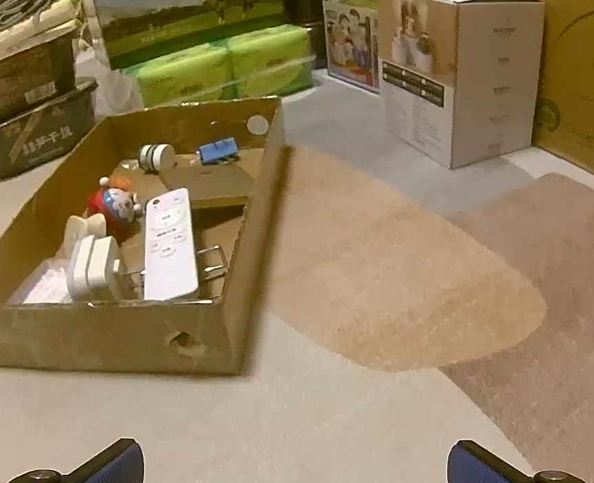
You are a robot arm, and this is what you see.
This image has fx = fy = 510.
the depth at the spot at pixel (268, 299)? No need to be exact.

About 38 centimetres from the camera.

the depth at the spot at pixel (326, 59)? No need to be exact.

About 79 centimetres from the camera.

the depth at the spot at pixel (527, 167)? No need to be exact.

About 52 centimetres from the camera.

the depth at the spot at pixel (275, 288)? No need to be exact.

About 39 centimetres from the camera.

the depth at the spot at pixel (424, 361)? No need to be exact.

About 32 centimetres from the camera.

the depth at the spot at pixel (547, 285)? No need to be exact.

About 37 centimetres from the camera.

How far would I have to move to get from the spot at pixel (253, 5) to the spot at pixel (527, 167) in a straight line? No need to be exact.

44 centimetres or so.

what is distance of the spot at pixel (253, 5) to the camera
No need to be exact.

69 centimetres or so.

